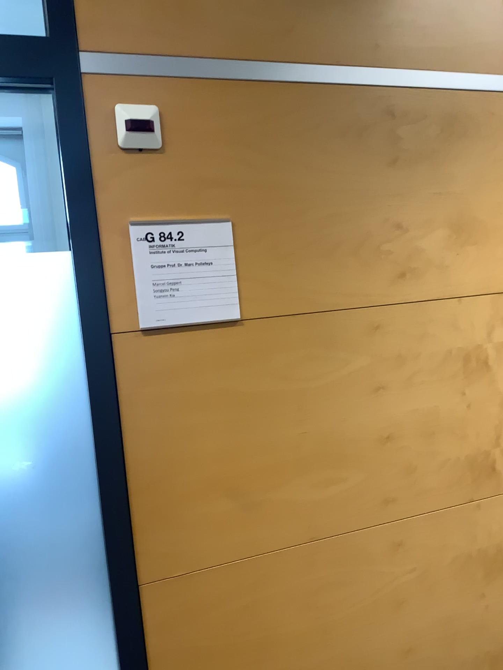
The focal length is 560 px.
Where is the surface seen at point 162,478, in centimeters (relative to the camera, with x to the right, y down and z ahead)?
(-18, 30, 112)

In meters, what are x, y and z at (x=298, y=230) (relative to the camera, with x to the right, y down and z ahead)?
(0.11, -0.21, 1.22)

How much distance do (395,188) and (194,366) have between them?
2.07ft

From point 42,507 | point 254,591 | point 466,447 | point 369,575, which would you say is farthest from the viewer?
point 466,447

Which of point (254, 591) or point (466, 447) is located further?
point (466, 447)

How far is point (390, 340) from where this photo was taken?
4.27 ft

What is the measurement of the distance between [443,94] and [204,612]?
4.24 ft

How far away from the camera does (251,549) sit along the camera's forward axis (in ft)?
3.87

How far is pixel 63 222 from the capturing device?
107cm

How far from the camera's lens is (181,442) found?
1131 millimetres

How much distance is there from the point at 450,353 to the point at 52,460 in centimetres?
93

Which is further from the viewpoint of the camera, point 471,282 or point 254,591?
point 471,282

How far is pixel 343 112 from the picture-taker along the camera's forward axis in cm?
126

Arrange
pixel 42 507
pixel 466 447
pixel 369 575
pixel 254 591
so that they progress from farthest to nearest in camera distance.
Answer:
pixel 466 447, pixel 369 575, pixel 254 591, pixel 42 507

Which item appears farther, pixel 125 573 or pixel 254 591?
pixel 254 591

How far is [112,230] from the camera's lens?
42.8 inches

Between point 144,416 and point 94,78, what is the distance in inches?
26.1

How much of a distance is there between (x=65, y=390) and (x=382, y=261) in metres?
0.75

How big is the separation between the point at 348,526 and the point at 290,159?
0.82 meters

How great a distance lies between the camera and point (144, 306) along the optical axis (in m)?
1.10

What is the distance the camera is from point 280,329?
3.96ft

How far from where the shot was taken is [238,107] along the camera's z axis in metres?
1.18

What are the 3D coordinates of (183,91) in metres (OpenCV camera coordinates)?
(-0.14, -0.48, 1.14)
